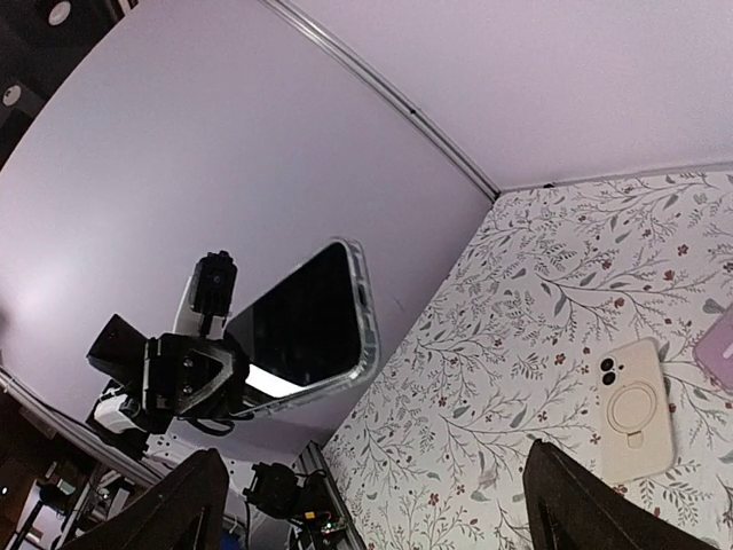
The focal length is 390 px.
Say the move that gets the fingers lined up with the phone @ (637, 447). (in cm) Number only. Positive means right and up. 25.4, -18.3
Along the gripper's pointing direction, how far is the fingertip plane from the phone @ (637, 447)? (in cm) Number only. 12.3
